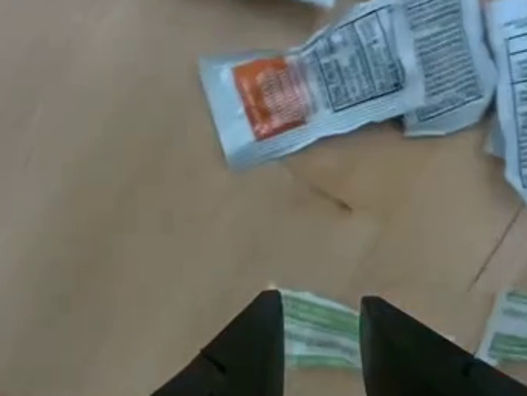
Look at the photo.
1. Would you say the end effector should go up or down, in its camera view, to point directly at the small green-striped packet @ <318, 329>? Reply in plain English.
Down, as the camera sees it.
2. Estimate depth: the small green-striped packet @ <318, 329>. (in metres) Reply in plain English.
0.147 metres or so.
